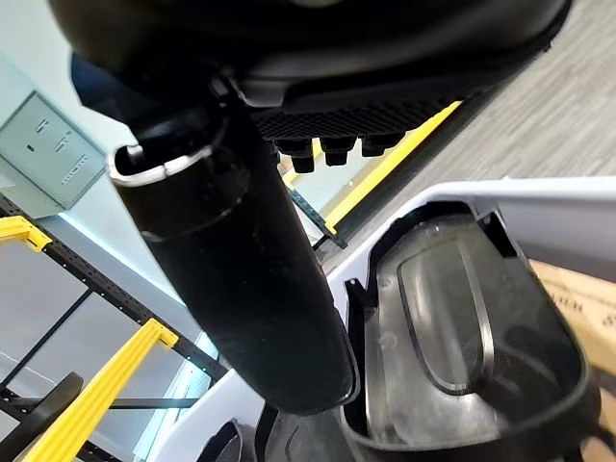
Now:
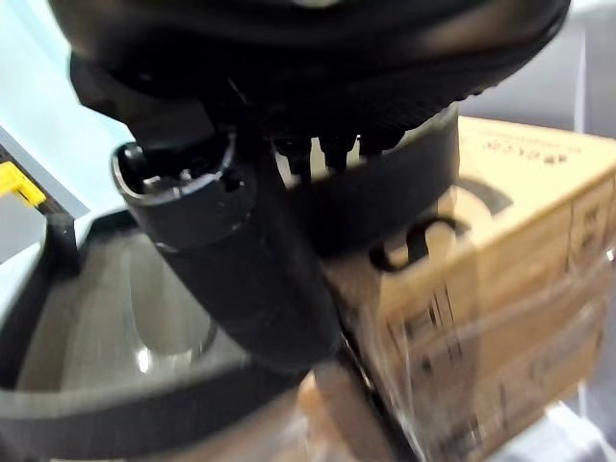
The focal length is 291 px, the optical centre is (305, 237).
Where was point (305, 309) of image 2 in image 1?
on the gripper
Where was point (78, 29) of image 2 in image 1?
on the gripper
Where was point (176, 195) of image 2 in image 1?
moved
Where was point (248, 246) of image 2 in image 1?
on the gripper
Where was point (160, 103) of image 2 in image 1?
on the gripper
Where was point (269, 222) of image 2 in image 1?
on the gripper
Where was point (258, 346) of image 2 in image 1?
on the gripper
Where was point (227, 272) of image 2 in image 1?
on the gripper
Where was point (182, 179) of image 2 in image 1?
on the gripper
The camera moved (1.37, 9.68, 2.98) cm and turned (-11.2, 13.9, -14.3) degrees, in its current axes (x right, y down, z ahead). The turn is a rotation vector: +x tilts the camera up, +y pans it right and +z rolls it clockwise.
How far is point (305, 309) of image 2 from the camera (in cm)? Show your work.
Match in image 1: it moves with the camera, so can't triangulate
Estimated depth ≈ 7.2 cm
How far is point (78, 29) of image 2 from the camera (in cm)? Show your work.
Match in image 1: it moves with the camera, so can't triangulate
Estimated depth ≈ 4.3 cm
